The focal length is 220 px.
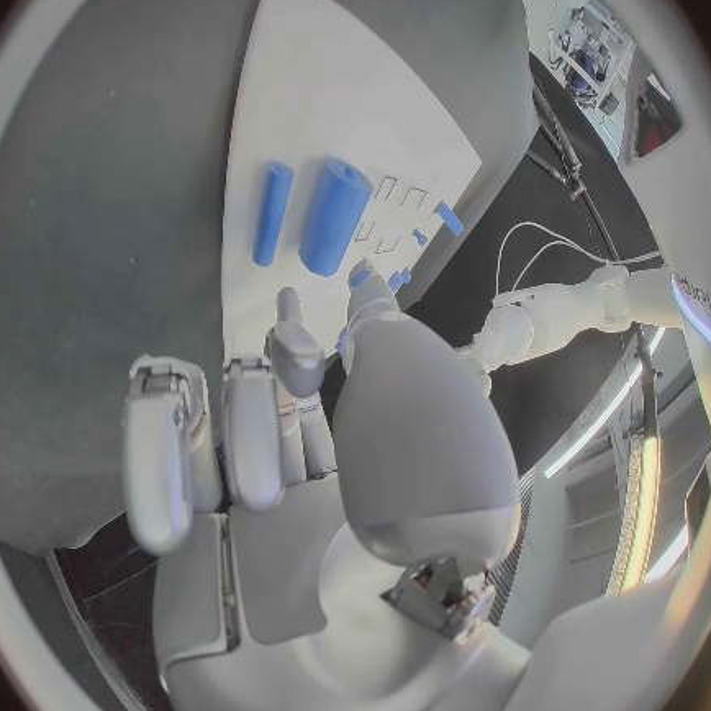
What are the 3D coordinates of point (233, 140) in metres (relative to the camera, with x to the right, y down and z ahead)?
(-0.053, -0.076, 0.070)

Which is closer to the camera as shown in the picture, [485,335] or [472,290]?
[485,335]

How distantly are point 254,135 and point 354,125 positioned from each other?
2.54 inches

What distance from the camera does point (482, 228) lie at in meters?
0.67

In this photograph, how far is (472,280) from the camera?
0.77m

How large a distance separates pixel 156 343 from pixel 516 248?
2.967 ft

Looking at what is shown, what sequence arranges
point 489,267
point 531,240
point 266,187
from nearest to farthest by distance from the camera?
point 266,187, point 531,240, point 489,267

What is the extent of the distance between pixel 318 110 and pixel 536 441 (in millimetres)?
1380

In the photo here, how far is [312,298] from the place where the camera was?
0.23 metres

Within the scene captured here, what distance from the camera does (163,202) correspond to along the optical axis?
0.07 m

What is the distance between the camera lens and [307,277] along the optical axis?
0.19m

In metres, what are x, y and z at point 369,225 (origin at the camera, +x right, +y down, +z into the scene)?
(0.013, -0.091, 0.182)

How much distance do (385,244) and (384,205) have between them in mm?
53

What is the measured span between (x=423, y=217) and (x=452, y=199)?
0.303 feet

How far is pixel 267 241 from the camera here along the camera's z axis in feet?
0.37

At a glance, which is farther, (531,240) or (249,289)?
(531,240)

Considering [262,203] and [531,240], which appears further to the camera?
[531,240]

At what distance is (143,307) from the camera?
0.292 feet

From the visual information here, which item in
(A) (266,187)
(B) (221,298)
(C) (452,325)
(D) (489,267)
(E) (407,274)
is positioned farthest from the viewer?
(C) (452,325)

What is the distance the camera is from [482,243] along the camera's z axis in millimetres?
688

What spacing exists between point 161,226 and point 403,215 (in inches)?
7.96

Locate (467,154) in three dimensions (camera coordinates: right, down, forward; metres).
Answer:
(0.156, -0.217, 0.233)

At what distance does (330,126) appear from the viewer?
9.9 cm
